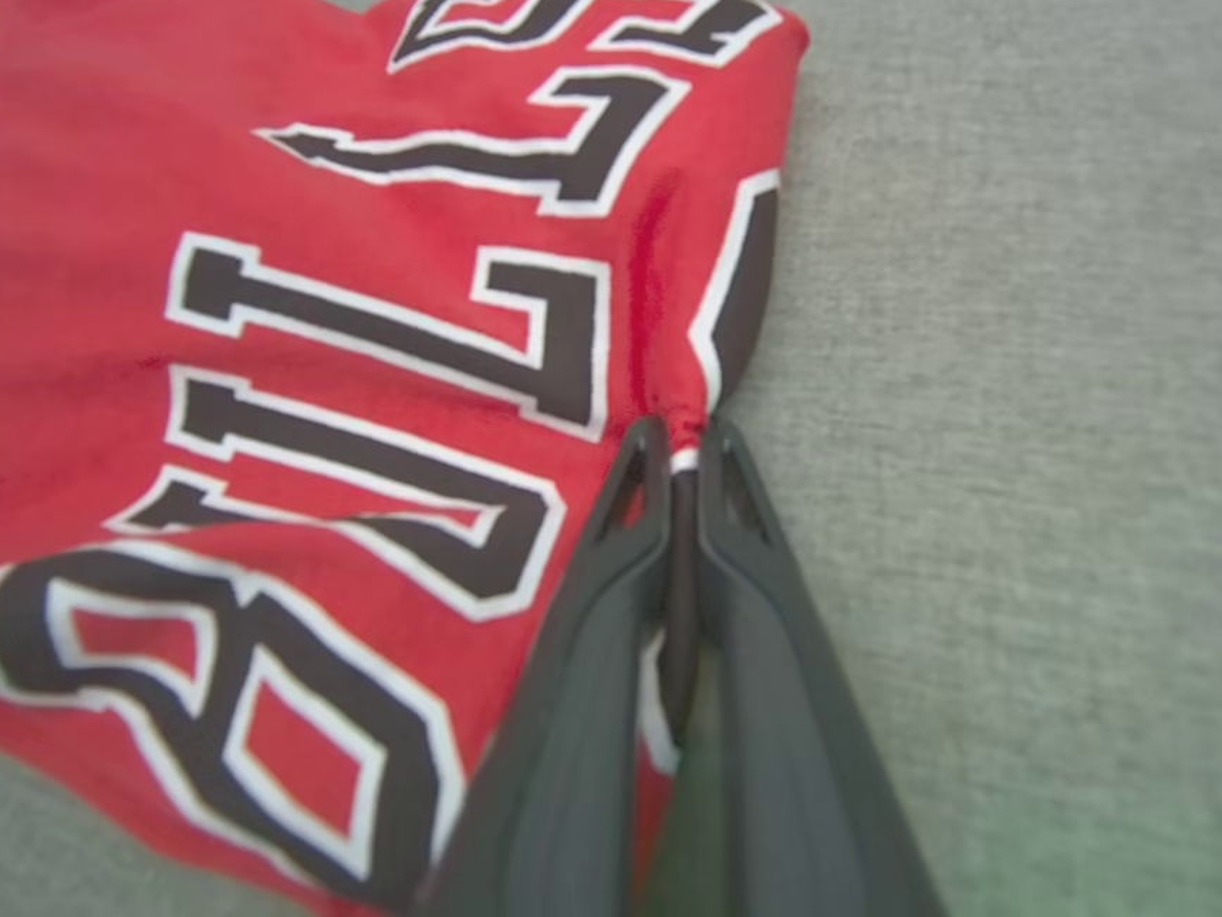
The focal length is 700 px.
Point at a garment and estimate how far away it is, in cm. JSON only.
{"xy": [446, 182], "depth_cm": 10.3}
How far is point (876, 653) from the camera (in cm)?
8.3
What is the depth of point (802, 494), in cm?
9.3
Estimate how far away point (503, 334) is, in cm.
9.3
